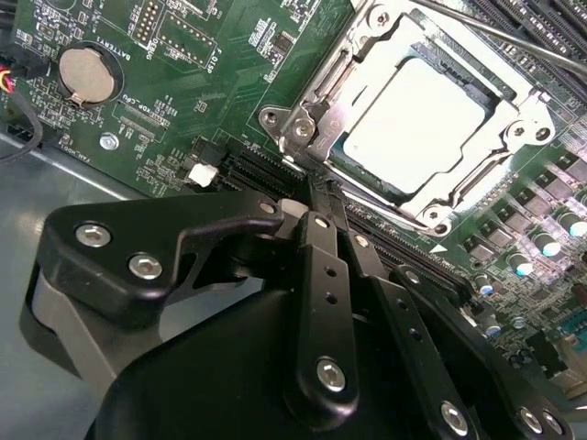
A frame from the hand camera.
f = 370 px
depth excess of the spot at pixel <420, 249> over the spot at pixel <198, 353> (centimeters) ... 12
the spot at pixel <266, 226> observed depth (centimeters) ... 11
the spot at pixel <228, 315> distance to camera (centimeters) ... 7
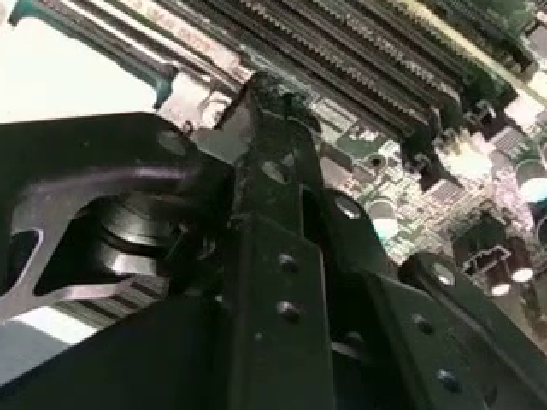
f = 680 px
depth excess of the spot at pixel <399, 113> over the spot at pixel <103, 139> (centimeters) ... 7
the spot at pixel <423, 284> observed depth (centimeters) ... 12
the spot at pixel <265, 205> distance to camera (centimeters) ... 11
